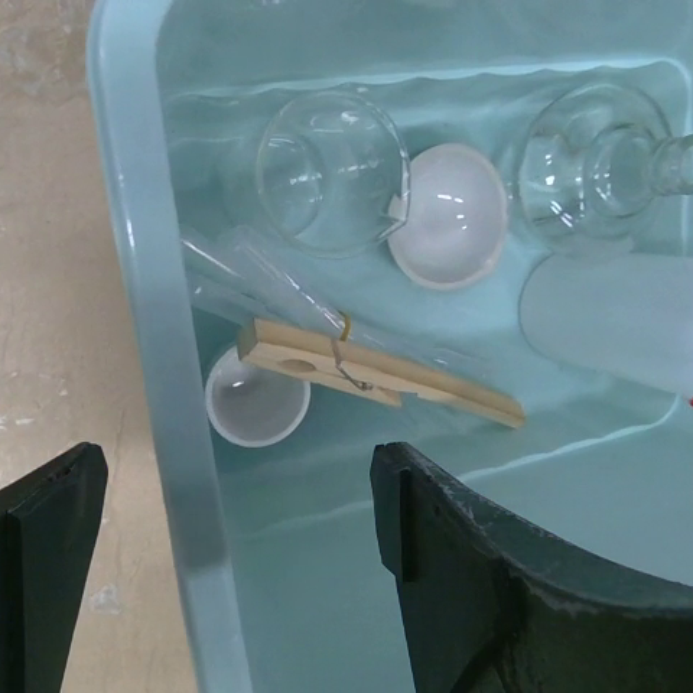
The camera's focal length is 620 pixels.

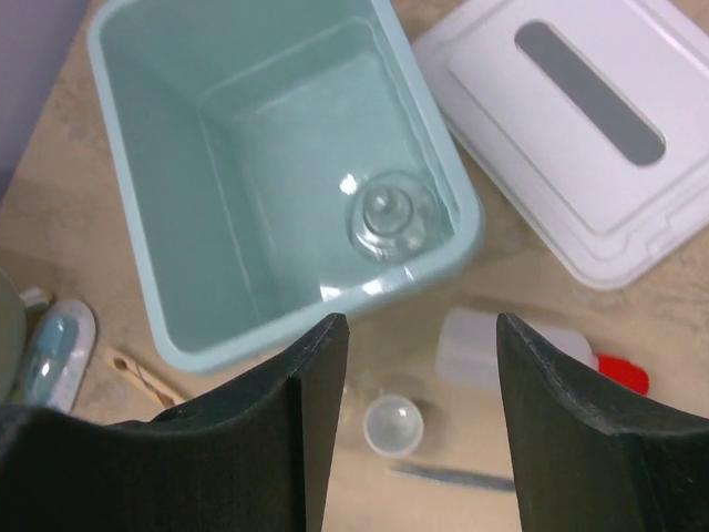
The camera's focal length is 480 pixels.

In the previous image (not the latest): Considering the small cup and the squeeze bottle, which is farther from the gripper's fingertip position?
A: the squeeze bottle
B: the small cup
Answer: A: the squeeze bottle
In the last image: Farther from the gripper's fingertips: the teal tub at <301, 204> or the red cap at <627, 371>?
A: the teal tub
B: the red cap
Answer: A: the teal tub
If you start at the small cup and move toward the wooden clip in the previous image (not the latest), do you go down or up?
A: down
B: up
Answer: A: down
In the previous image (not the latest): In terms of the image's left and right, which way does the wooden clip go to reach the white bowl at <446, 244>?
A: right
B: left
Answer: A: right
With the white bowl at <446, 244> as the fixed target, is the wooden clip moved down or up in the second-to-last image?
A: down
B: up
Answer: B: up
